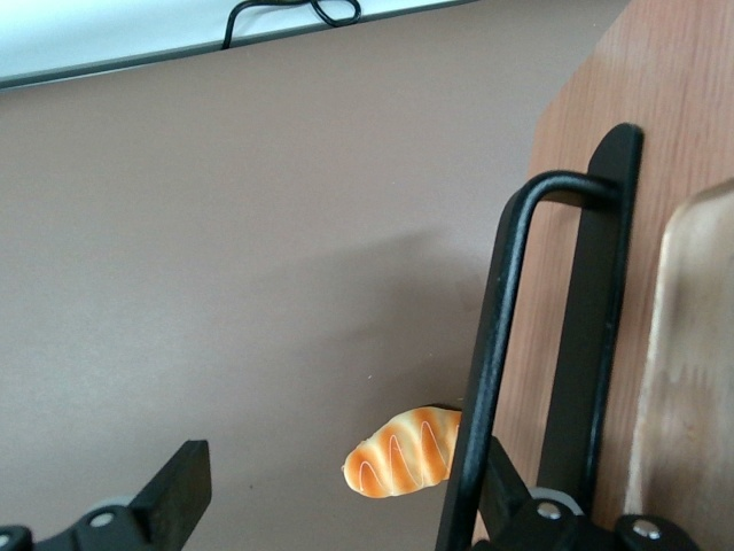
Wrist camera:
> At which pixel can you see a bar handle, and how far away, in millimeters? Don't guess: give "n/a" if it isn't shown.
(496,346), 130 millimetres
> what is distance between the small striped bread toy at (403,451) and the surface at (715,178)
Don't guess: give "n/a" if it isn't shown.
Approx. 294 millimetres.
